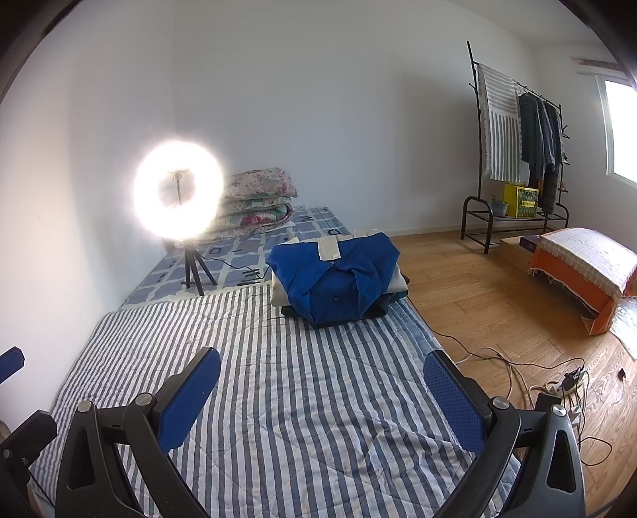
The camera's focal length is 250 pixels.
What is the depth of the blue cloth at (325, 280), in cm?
55.9
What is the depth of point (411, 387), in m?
0.362
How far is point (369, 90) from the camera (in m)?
1.424
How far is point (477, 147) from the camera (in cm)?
169.0
